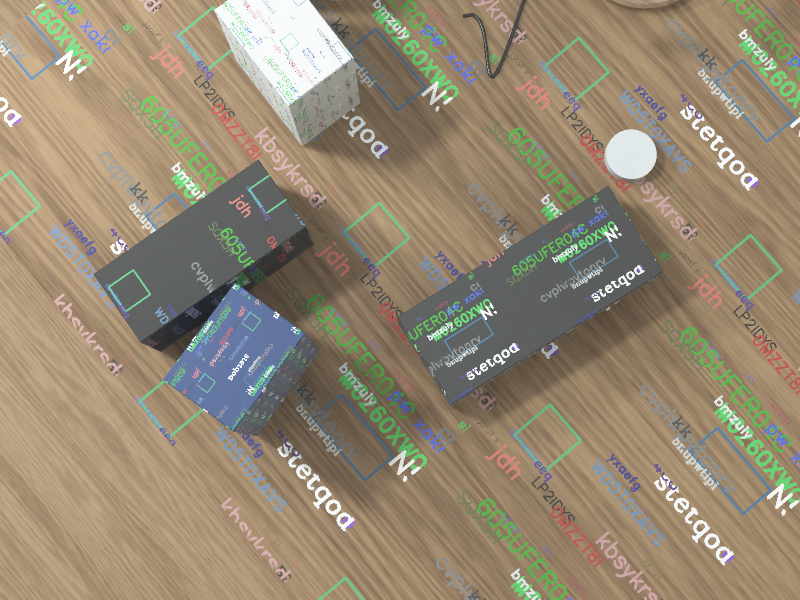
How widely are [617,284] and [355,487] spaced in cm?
27.4

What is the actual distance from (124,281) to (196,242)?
0.209 ft

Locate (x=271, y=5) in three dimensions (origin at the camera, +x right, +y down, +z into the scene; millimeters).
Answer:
(-98, -224, 1180)

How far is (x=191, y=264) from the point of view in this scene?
3.969ft

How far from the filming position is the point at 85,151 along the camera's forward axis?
132.2 centimetres

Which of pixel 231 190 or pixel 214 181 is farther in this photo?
pixel 214 181

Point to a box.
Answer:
(529, 295)

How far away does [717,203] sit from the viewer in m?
1.313

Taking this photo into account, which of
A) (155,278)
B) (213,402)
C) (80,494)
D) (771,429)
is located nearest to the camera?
(213,402)

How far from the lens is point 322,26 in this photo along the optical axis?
1.178 m

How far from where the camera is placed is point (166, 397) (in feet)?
4.262

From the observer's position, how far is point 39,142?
1.323 meters

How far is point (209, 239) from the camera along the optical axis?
1212mm

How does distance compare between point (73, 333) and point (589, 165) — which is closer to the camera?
point (589, 165)

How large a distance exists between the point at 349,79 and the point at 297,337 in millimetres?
227

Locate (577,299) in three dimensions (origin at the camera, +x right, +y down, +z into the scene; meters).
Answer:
(0.143, 0.000, 1.252)

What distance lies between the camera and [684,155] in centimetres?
131.8

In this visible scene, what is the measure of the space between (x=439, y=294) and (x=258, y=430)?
0.187 meters
